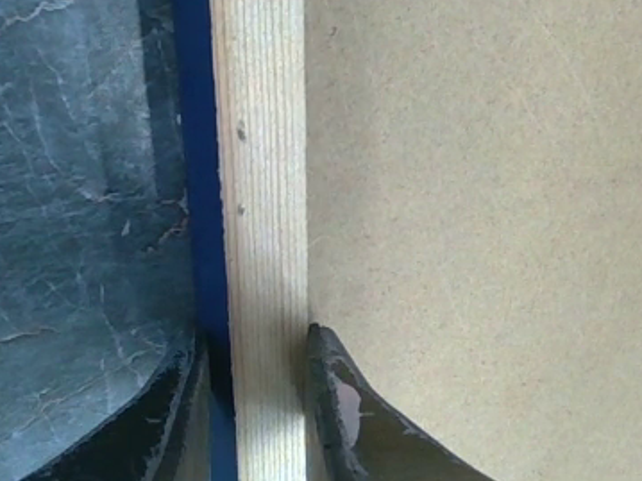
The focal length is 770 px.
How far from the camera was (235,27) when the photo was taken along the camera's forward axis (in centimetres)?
11.8

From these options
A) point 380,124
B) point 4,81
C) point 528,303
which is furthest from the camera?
point 528,303

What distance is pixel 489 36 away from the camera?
14.7 cm

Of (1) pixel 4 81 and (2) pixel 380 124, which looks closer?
(1) pixel 4 81

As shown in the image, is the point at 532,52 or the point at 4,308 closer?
the point at 4,308

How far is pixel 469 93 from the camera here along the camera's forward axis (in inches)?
5.89

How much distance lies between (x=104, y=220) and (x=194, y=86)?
0.028m

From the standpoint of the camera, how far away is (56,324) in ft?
0.441

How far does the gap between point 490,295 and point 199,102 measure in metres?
0.083

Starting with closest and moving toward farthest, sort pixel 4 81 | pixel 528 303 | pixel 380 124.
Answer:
pixel 4 81
pixel 380 124
pixel 528 303

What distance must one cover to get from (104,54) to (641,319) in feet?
0.495

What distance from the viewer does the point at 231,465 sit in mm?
151

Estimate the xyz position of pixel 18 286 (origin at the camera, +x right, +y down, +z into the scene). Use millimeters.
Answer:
(-52, 8, 128)

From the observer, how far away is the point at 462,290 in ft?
0.556

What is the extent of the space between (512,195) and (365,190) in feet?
0.120

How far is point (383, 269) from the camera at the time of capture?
0.157 metres

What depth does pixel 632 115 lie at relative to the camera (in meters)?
0.173

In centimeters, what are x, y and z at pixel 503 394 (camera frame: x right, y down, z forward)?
(4.3, 3.7, 18.9)

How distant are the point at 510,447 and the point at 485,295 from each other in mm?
49

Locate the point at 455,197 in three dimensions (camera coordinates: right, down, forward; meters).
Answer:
(0.027, -0.009, 0.158)

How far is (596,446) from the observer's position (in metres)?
0.215

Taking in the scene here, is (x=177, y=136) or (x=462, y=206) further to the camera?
(x=462, y=206)

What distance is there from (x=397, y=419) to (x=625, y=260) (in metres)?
0.114
